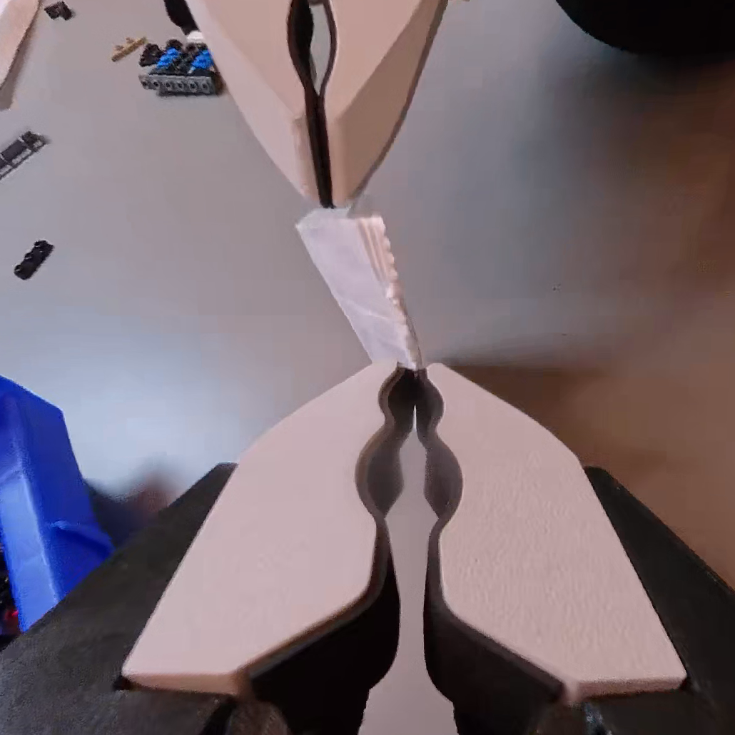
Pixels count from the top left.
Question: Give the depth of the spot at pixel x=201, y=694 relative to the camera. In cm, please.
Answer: 6.1

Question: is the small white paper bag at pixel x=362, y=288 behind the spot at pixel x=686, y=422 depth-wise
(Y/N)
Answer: N

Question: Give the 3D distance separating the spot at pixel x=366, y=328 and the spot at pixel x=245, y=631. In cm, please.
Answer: 9.3

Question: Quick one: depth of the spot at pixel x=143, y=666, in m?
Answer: 0.063

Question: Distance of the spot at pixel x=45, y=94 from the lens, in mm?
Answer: 408

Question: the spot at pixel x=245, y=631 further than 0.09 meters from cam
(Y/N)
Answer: N

